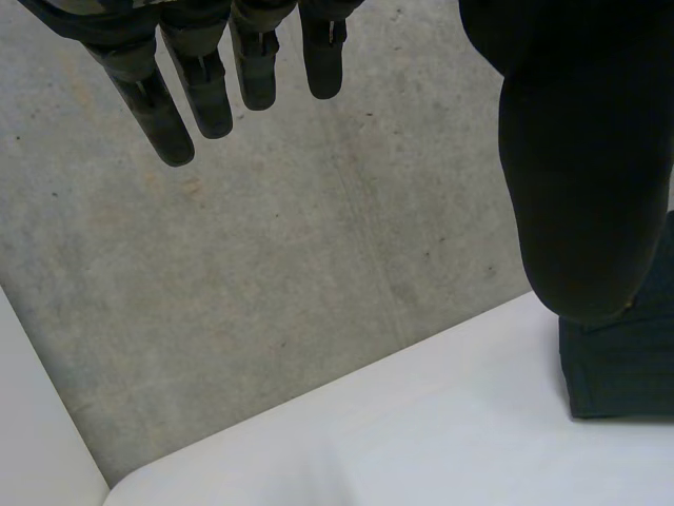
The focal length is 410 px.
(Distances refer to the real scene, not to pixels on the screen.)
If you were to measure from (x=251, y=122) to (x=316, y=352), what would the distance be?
0.415 metres

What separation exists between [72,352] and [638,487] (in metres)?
0.762

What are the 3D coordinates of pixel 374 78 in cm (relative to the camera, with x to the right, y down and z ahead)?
(6.3, -30.9, 71.6)

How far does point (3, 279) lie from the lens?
0.634m

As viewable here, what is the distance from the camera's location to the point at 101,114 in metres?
0.635

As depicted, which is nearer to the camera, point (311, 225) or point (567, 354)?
point (567, 354)

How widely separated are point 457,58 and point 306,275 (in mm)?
477

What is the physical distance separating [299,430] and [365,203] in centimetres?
39.4

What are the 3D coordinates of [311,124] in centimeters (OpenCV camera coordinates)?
(-4.6, -22.4, 70.2)

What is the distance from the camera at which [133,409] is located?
69.8 centimetres

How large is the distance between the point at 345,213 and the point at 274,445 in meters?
0.396

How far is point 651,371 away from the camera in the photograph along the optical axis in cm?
41.4

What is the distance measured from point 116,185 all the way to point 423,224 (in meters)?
0.526

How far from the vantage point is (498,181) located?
0.792 metres

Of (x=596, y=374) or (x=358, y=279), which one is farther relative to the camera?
(x=358, y=279)

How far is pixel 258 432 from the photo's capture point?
681 millimetres

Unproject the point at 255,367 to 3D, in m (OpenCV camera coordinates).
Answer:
(-0.147, 0.197, 0.733)

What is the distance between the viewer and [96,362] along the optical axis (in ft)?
2.220

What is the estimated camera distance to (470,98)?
0.758 metres

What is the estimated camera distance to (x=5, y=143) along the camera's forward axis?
61.4 cm

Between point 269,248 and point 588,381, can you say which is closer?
point 588,381
